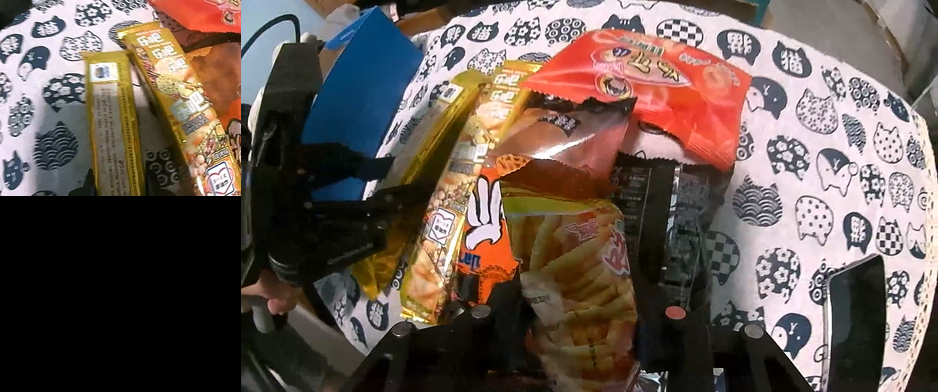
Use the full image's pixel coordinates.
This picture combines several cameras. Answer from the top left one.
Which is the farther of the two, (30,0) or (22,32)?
(30,0)

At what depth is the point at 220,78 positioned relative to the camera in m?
0.121

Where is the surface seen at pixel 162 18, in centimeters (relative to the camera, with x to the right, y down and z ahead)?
(4.6, -9.0, 19.3)

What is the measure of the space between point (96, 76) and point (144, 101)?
4.8 cm

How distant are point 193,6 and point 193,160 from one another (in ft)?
0.435

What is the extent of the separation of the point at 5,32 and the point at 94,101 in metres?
0.160

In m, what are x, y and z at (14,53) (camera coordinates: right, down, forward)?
(-0.114, -0.053, 0.178)

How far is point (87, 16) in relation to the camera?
19.3cm

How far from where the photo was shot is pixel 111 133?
0.115m

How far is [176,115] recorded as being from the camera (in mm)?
120

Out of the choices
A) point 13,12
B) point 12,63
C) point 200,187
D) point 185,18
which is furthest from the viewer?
point 13,12

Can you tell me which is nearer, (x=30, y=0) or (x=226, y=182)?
(x=226, y=182)

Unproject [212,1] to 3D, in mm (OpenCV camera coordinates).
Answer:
(87, -96, 149)

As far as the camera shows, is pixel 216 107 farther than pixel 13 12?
No

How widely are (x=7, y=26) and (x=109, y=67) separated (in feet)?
0.506

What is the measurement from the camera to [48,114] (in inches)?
5.72

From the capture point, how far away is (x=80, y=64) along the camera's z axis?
0.169 metres

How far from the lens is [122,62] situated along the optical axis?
0.138m

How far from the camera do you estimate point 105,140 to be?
0.113 metres

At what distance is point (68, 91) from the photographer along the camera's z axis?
15.6 centimetres

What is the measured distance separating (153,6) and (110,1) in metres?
0.049

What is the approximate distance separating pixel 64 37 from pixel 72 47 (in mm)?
17

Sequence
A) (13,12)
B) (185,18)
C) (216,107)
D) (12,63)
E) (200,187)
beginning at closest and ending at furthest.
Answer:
(200,187) → (216,107) → (185,18) → (12,63) → (13,12)
